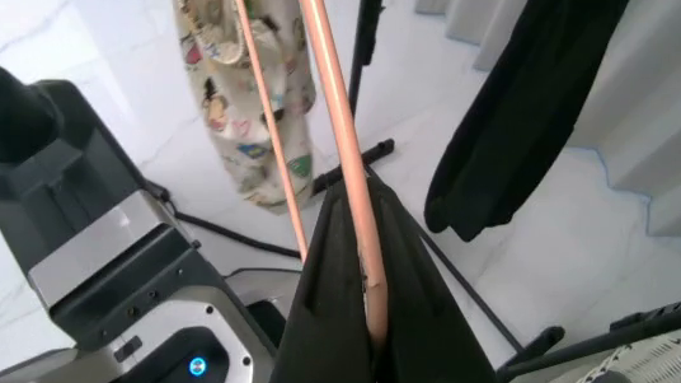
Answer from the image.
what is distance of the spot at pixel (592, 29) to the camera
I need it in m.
0.339 m.
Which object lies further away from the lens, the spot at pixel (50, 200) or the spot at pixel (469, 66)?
The spot at pixel (469, 66).
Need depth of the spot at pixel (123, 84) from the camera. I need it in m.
1.379 m.
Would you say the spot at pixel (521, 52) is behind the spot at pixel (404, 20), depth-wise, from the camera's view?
No.
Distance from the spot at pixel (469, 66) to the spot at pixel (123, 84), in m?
1.252 m.
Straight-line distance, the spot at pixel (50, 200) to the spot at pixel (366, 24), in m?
0.640 m.
